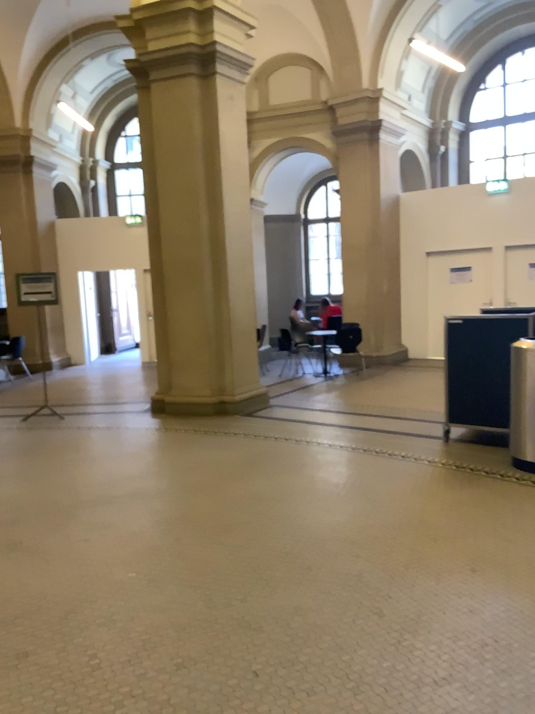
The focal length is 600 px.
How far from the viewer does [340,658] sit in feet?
8.13

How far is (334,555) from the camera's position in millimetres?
3385

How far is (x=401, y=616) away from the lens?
9.07 feet

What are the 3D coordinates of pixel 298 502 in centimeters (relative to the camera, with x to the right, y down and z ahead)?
(22, 108, 422)

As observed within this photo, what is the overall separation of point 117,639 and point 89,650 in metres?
0.13

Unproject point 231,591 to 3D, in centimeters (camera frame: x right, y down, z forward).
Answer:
(-18, 123, 304)

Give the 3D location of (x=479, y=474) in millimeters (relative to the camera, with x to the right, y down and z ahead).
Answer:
(1636, 959, 4602)

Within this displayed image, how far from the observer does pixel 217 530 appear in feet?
12.5

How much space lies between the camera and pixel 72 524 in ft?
13.0

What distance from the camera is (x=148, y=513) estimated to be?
4.11 metres

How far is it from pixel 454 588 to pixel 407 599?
0.27 m

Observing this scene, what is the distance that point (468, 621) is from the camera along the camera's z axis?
270 cm

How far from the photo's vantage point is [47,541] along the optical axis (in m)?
3.74

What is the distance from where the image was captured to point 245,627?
272cm

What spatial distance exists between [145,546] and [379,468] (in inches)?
81.8
